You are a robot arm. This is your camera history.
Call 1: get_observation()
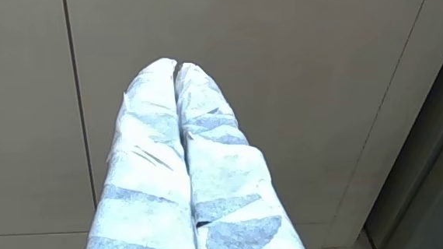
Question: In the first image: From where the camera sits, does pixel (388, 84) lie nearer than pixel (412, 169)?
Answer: Yes

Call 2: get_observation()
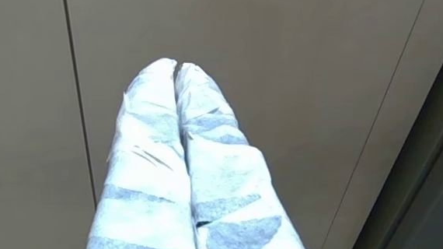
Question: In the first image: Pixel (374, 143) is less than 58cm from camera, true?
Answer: No

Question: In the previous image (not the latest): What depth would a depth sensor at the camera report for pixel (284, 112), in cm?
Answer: 79.1

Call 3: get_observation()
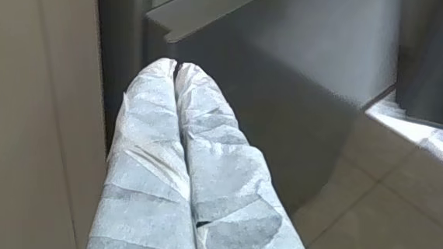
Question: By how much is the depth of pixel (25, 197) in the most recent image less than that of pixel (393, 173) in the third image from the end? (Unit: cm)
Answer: 40.6

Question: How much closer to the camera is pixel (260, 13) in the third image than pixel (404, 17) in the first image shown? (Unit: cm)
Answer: 11.0

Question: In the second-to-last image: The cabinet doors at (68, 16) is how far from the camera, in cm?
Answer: 60.1

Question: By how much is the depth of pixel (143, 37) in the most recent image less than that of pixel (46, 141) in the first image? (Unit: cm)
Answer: 20.3

